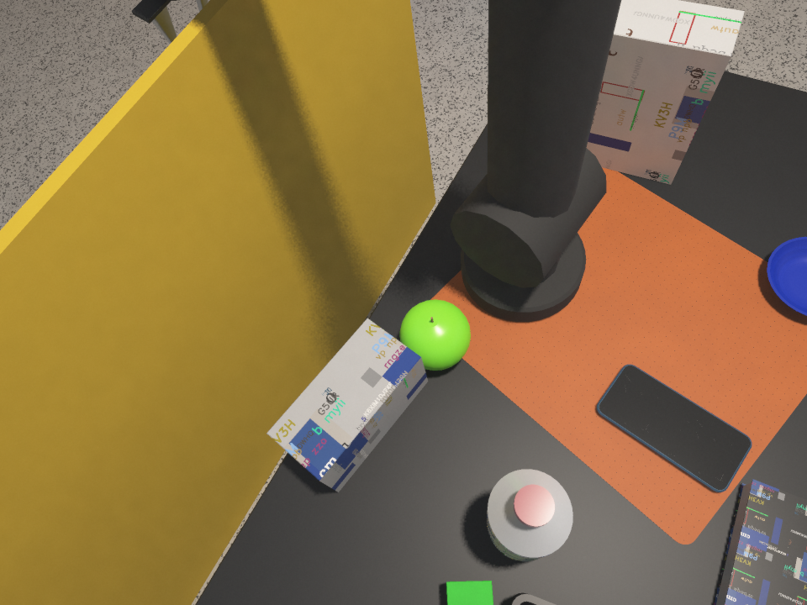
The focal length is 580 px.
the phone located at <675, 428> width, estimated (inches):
2.7
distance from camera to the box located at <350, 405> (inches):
22.5
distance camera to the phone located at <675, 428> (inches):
23.3
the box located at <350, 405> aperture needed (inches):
3.9
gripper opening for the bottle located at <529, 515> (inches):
2.7
